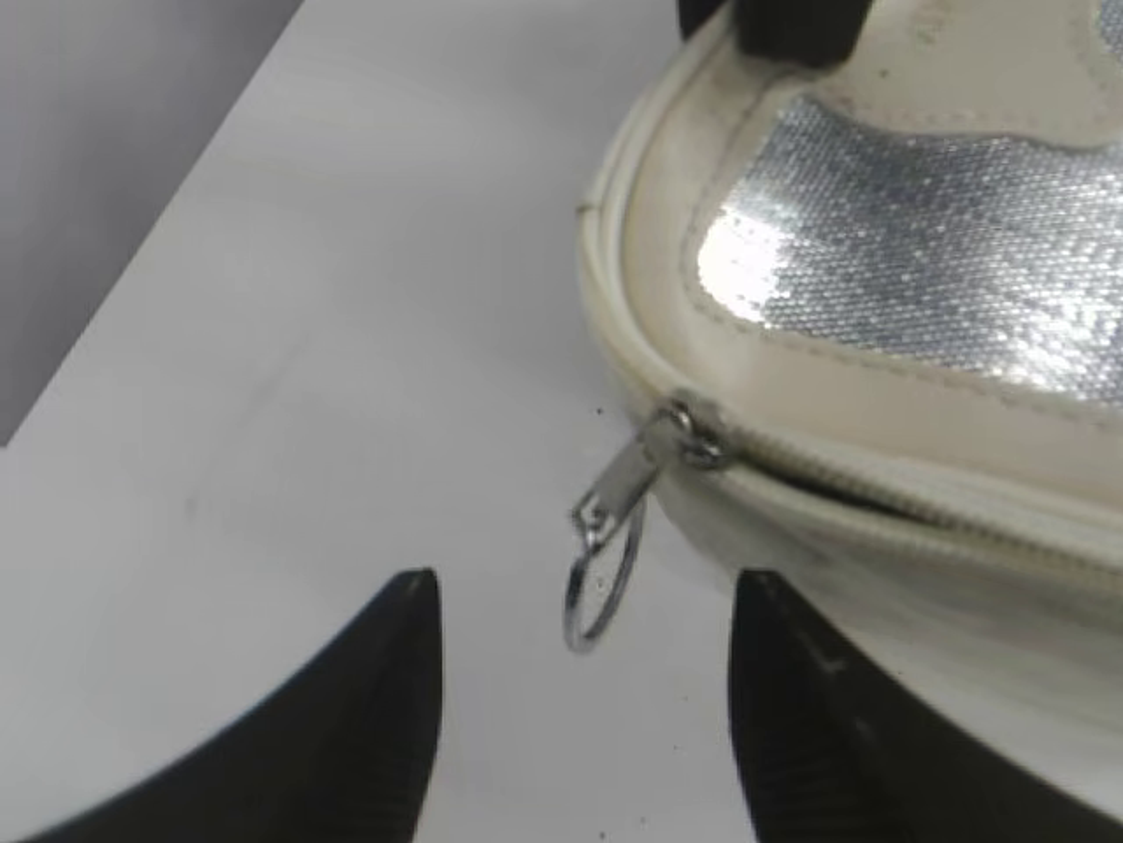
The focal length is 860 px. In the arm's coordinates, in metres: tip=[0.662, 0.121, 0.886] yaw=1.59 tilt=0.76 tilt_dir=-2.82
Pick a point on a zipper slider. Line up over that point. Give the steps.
Zipper slider: pixel (679, 434)
Spot straight below the gripper: (700, 678)
Error right in the image ≈ 0.017 m (measured parallel to the ground, though from here the point appears left of the landing spot)
Error up in the image ≈ 0.027 m
Image right, in the arm's axes = (cos(yaw), sin(yaw)) = (cos(1.59), sin(1.59)) = (-0.019, 1.000)
Image up, in the arm's axes = (-sin(yaw), cos(yaw)) = (-1.000, -0.019)
Move = error right × image right + error up × image up = 0.017 × (-0.019, 1.000) + 0.027 × (-1.000, -0.019) = (-0.027, 0.016) m
Target = tip + move = (0.662, 0.121) + (-0.027, 0.016) = (0.635, 0.137) m
Length of the move = √((-0.027)² + 0.016²) = 0.031 m
Lined up to begin with (within 0.02 m)? 0.031 ≥ 0.02, so no
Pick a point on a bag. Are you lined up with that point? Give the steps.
Bag: pixel (851, 267)
Spot straight below the gripper: (700, 678)
Error right in the image ≈ 0.041 m
Error up in the image ≈ 0.052 m
Image right, in the arm's axes = (cos(yaw), sin(yaw)) = (cos(1.59), sin(1.59)) = (-0.019, 1.000)
Image up, in the arm's axes = (-sin(yaw), cos(yaw)) = (-1.000, -0.019)
Move = error right × image right + error up × image up = 0.041 × (-0.019, 1.000) + 0.052 × (-1.000, -0.019) = (-0.053, 0.040) m
Target = tip + move = (0.662, 0.121) + (-0.053, 0.040) = (0.609, 0.161) m
Length of the move = √((-0.053)² + 0.040²) = 0.066 m
Lined up (within 0.02 m)? 0.066 ≥ 0.02, so no
